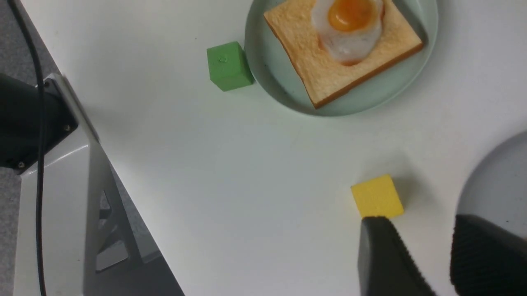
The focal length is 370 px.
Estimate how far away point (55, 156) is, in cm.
45.4
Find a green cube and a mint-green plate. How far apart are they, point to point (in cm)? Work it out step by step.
Green cube: at (231, 76), depth ≈ 37.4 cm
Mint-green plate: at (277, 77), depth ≈ 39.1 cm
Offset across the image ≈ 4.6 cm
Depth offset = 39.1 − 37.4 = 1.7 cm
Straight-line distance = √(offset across the image² + depth offset²) = √(4.6² + 1.7²) = 4.9 cm
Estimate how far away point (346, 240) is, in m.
0.346
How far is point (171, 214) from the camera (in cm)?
40.0
